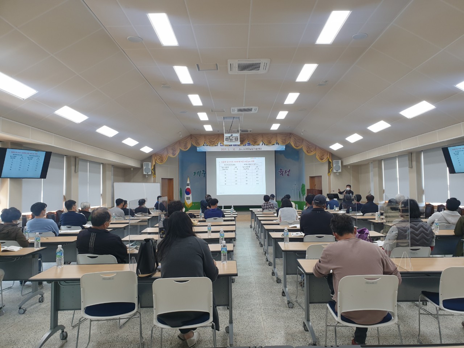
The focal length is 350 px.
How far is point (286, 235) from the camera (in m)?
4.77
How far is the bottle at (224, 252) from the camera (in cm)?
356.1
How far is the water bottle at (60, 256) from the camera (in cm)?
343.6
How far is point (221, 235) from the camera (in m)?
4.80
